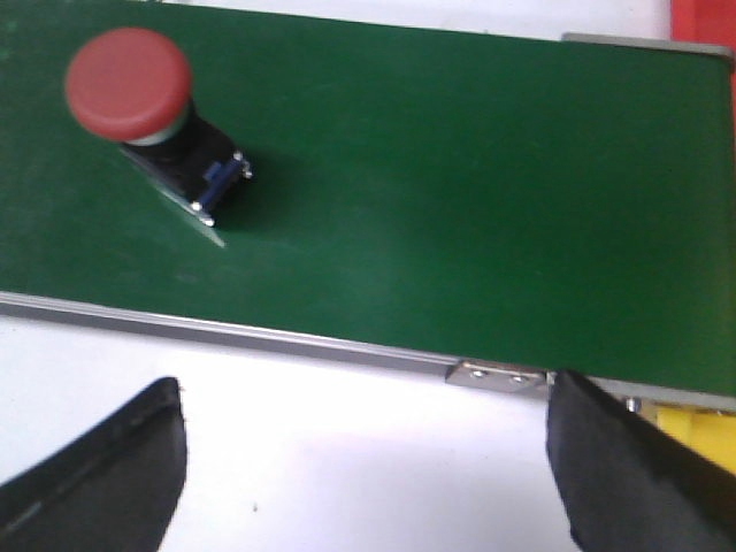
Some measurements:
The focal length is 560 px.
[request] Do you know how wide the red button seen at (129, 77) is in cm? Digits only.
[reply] 3.4
